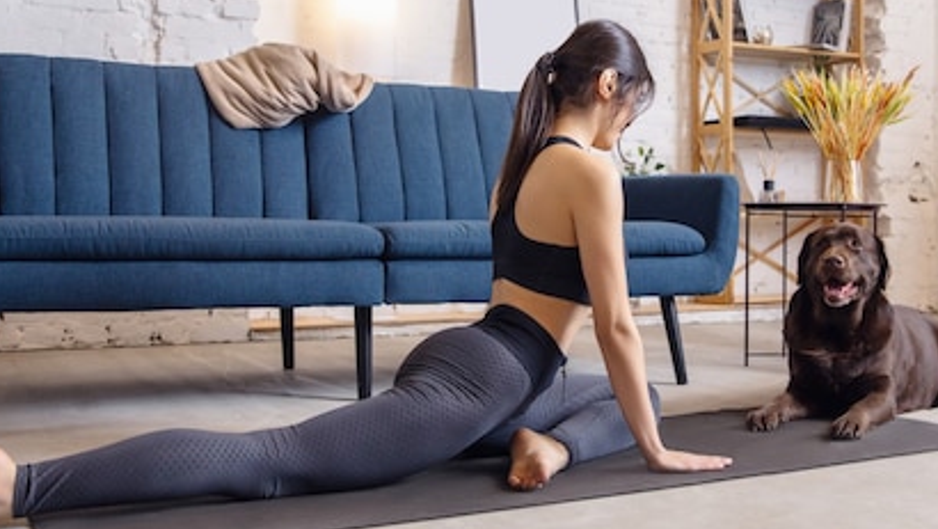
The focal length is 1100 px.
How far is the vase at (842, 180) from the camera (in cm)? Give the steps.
Opposite edges: (845, 159), (845, 202)
Physical span ≈ 23.9 cm
Span in the image = 202 − 159 = 43 px
Distance from the camera = focal length × physical span / span in the image = 1100 × 23.9 / 43 = 611.4 cm
